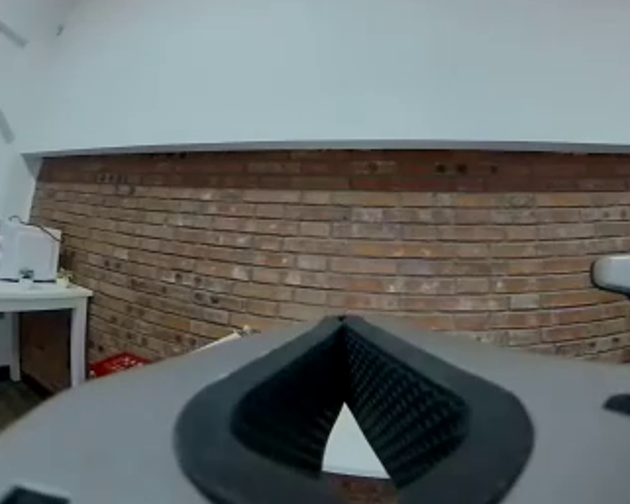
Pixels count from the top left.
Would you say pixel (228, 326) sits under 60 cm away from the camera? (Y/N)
N.
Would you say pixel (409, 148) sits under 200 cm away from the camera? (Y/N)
Y.
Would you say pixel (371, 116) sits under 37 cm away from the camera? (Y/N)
N.
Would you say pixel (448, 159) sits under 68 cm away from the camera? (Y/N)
N.
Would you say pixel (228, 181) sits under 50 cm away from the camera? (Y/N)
N.
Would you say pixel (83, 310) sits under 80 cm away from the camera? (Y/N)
N.
